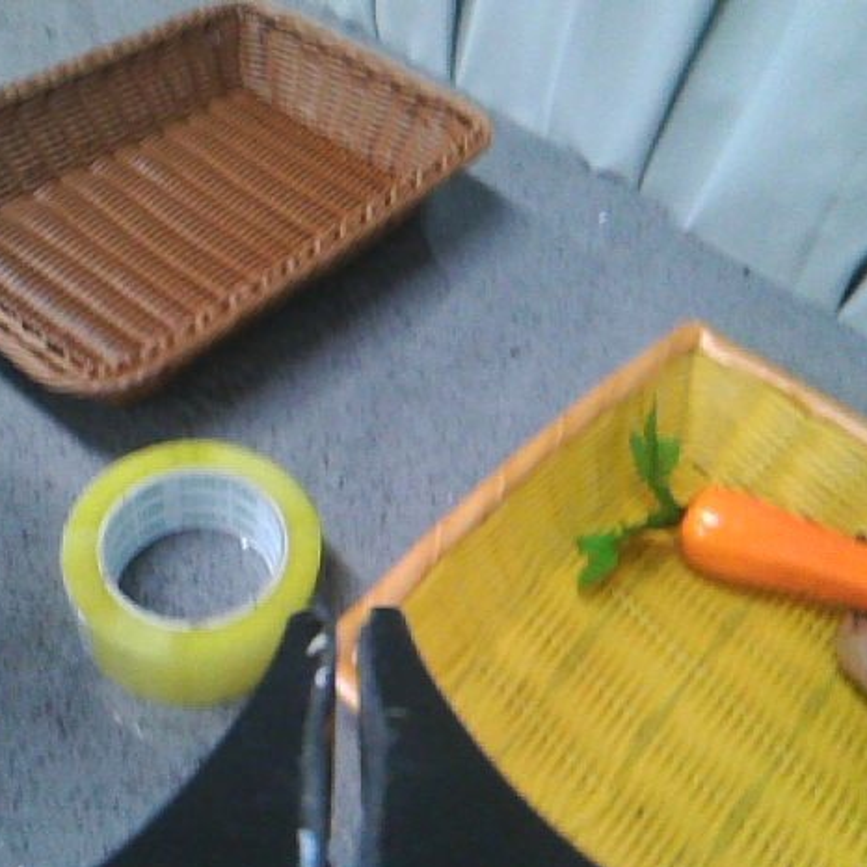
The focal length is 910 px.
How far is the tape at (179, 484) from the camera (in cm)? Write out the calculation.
True size ≈ 11.6 cm
Edge pixels: (111, 678), (256, 455)
Size in pixels = √((256 - 111)² + (678 - 455)²) = 266 px
Distance = focal length × true size / size in pixels = 910 × 11.6 / 266 = 39.7 cm
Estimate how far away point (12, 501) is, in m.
0.455
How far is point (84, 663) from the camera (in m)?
0.405
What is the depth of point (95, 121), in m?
0.601
